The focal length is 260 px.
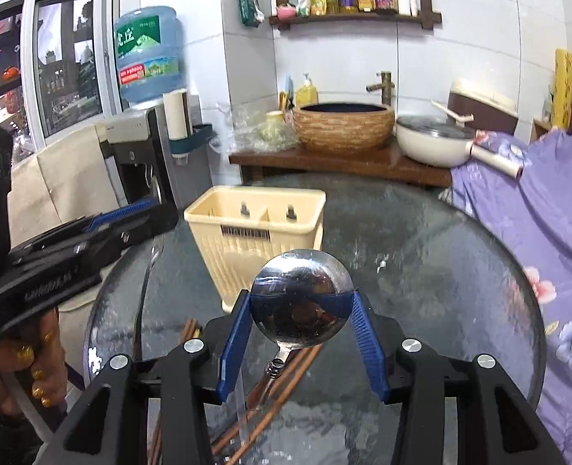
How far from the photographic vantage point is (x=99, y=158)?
891 mm

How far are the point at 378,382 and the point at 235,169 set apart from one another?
107.4 centimetres

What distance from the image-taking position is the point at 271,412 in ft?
0.756

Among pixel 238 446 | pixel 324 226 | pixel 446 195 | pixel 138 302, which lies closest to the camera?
pixel 238 446

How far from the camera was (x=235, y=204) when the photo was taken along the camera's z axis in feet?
1.050

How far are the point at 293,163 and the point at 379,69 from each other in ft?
2.031

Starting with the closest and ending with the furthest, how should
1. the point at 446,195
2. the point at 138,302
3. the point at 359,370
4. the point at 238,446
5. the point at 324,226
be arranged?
the point at 238,446
the point at 359,370
the point at 138,302
the point at 324,226
the point at 446,195

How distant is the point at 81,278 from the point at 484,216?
81.5 centimetres

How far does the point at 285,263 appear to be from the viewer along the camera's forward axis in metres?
0.122

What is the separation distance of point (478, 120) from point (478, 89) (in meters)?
0.129

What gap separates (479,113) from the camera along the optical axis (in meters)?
0.666

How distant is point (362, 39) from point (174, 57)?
0.799 meters

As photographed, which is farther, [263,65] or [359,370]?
[263,65]

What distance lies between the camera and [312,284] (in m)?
0.114

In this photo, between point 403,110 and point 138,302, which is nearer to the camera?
point 138,302

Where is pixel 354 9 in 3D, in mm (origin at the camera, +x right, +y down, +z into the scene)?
(266, -920, 765)

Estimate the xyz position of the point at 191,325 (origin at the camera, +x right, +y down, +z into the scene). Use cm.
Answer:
(-12.9, 12.6, 32.7)

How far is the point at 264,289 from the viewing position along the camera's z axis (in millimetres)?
115

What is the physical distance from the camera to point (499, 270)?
1.125 ft

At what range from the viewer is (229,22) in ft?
2.460

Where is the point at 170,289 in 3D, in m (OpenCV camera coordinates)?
(-0.193, 0.094, 0.401)

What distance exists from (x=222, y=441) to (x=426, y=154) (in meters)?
0.830

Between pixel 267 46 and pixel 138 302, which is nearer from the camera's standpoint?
pixel 138 302
